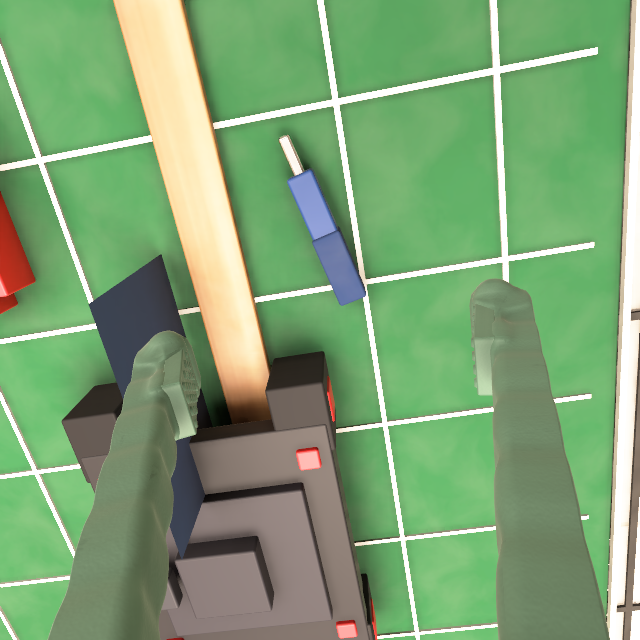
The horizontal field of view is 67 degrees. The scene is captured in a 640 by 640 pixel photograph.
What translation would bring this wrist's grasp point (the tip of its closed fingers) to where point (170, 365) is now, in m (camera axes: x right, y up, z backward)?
(-0.050, -0.008, 0.022)

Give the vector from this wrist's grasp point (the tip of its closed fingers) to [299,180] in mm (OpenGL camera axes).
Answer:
(-17, 95, -136)

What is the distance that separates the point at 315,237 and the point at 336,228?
1.5 cm

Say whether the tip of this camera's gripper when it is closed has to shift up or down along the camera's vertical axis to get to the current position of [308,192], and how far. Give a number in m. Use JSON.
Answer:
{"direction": "up", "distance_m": 0.088}

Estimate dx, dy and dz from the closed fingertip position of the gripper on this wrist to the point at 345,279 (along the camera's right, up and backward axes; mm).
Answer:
(14, 33, -156)

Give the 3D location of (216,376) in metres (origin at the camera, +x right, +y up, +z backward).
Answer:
(-0.081, -0.044, -0.381)

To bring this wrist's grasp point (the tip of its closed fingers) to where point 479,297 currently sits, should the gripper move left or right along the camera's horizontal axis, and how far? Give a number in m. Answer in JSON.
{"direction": "right", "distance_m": 0.047}

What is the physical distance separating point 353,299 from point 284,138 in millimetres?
114

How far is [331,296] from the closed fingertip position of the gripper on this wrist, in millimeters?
183

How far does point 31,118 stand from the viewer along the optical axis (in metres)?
0.32

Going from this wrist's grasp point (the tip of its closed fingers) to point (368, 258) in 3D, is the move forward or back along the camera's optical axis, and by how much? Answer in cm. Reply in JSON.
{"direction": "forward", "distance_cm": 17.1}

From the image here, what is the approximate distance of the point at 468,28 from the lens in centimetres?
29.3

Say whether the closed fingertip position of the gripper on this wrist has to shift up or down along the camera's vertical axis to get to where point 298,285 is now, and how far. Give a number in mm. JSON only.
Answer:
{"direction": "up", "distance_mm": 31}

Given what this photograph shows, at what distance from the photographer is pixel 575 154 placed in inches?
12.46

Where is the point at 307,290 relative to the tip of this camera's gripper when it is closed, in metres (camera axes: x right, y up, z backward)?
(-0.013, 0.027, -0.178)

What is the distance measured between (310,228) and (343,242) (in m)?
0.02

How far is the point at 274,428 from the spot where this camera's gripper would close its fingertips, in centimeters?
18.1

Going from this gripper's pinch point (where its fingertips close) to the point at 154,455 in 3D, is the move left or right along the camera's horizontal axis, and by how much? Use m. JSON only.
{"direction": "left", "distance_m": 0.041}

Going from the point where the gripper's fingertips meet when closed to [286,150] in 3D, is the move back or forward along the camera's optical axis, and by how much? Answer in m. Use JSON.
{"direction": "forward", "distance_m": 0.135}

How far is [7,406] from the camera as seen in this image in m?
0.39
